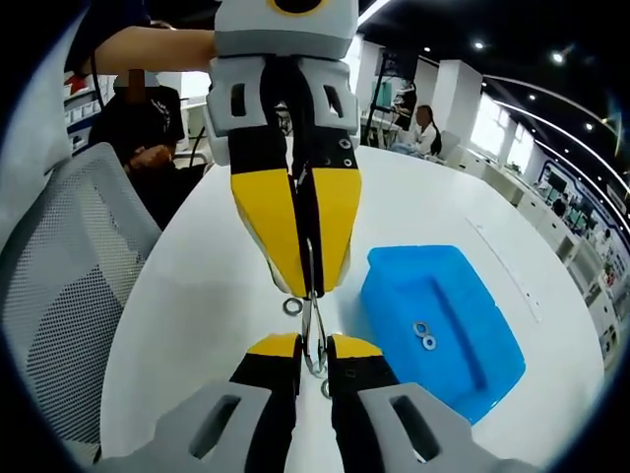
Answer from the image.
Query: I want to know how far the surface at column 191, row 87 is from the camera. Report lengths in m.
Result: 2.71 metres
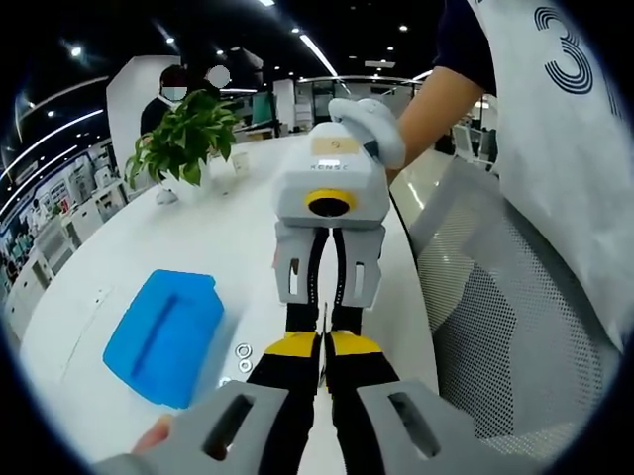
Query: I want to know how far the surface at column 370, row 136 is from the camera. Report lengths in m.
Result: 0.11 metres
